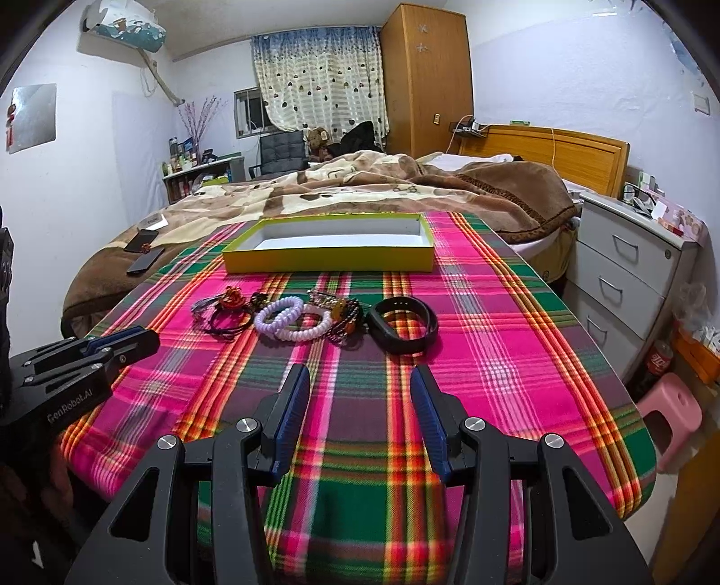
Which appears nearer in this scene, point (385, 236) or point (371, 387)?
point (371, 387)

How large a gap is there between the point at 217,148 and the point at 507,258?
2.963 meters

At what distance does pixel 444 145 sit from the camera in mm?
1886

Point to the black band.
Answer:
[403,331]

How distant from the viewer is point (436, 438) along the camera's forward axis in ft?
0.251

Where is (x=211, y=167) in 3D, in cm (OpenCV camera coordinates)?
(-139.2, -128.1, 214.2)

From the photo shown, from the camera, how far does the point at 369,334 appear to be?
0.239m

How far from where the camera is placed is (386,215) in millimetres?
446

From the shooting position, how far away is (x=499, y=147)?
145.7 cm

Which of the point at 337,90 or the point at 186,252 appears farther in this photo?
the point at 337,90

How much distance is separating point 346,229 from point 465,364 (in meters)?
0.330

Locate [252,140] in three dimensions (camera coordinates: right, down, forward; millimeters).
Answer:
(-1080, -1653, 2343)

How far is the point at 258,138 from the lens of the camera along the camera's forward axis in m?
2.348

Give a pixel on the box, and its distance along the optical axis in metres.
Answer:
[331,259], 0.335 metres

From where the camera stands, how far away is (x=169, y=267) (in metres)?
0.397

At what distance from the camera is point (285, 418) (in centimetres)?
8.1

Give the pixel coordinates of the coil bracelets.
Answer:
[293, 320]

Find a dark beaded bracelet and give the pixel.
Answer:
(344, 322)

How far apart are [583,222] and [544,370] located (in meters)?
0.805

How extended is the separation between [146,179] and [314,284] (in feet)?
7.960

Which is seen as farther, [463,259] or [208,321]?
[463,259]
